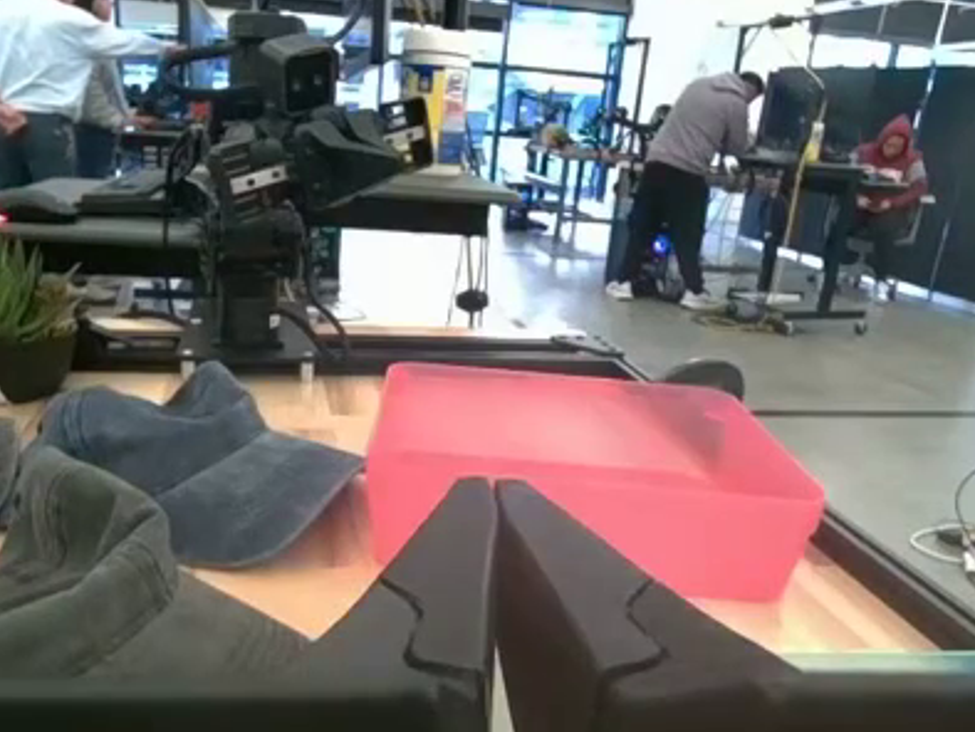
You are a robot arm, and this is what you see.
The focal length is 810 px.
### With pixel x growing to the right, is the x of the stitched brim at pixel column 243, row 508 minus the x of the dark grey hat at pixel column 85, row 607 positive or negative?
Positive.

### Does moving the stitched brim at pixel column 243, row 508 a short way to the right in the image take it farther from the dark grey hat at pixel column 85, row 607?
Yes.

